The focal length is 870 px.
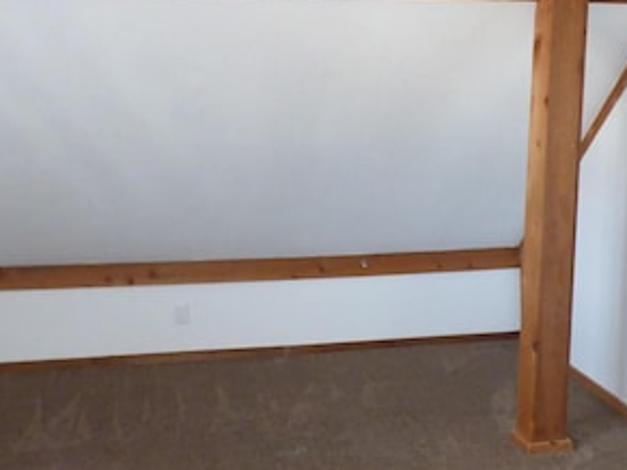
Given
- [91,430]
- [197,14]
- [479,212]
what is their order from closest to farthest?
1. [197,14]
2. [91,430]
3. [479,212]

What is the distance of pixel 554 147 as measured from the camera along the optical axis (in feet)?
9.75

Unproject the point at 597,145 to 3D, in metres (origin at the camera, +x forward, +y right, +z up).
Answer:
(3.77, 1.25, 0.39)

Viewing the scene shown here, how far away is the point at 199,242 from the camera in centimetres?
412

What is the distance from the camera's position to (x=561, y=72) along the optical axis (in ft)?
9.63

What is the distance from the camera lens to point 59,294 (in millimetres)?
4160

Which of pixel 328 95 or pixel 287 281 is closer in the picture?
pixel 328 95

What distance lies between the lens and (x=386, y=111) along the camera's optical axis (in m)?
3.43

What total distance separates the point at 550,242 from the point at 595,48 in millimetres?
857

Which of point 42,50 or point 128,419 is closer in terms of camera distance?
point 42,50

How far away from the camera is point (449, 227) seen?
4.29m

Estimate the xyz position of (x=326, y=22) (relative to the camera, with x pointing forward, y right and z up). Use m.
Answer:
(2.99, 0.05, 0.73)

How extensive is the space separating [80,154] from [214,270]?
1.04 metres

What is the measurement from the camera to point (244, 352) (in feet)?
14.3

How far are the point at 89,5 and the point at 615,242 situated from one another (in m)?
2.29

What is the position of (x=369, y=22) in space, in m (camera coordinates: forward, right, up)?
(3.02, 0.20, 0.74)

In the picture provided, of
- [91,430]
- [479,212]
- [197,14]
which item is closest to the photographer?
[197,14]

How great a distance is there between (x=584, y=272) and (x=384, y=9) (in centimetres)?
166

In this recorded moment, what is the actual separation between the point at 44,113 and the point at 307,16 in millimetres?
1045

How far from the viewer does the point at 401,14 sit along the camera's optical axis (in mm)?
3013

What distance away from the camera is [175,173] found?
364cm

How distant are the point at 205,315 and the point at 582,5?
2327 millimetres

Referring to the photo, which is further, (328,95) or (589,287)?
(589,287)
